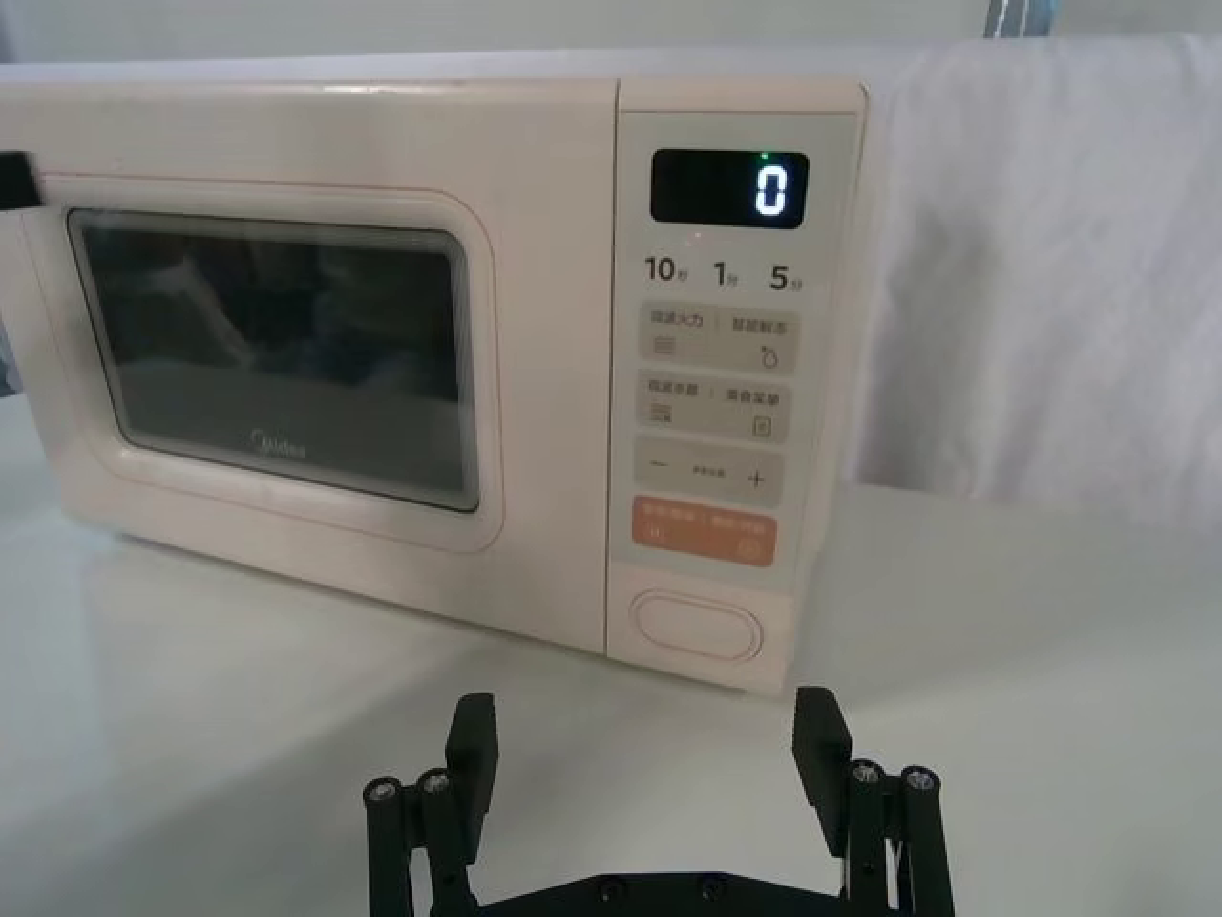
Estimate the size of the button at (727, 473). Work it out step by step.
Real span ~ 5.8 cm
Edge pixels: (635, 460), (781, 481)
Span in pixels = sqrt((781 - 635)**2 + (481 - 460)**2) = 148 px
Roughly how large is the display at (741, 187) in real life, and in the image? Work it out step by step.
Real span ~ 5.2 cm
Edge pixels: (651, 183), (803, 191)
Span in pixels = sqrt((803 - 651)**2 + (191 - 183)**2) = 152 px
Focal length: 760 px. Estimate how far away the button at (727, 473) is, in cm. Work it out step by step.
Distance = focal length * real span / span in pixels = 760 * 5.8 / 148 = 29.8 cm
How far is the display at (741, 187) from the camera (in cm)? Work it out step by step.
Distance = focal length * real span / span in pixels = 760 * 5.2 / 152 = 26.0 cm
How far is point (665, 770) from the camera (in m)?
0.307
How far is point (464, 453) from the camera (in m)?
0.340
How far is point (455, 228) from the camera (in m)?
0.294
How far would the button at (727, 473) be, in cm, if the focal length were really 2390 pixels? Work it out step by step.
Distance = focal length * real span / span in pixels = 2390 * 5.8 / 148 = 93.7 cm
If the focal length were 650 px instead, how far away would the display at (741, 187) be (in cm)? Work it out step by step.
Distance = focal length * real span / span in pixels = 650 * 5.2 / 152 = 22.2 cm
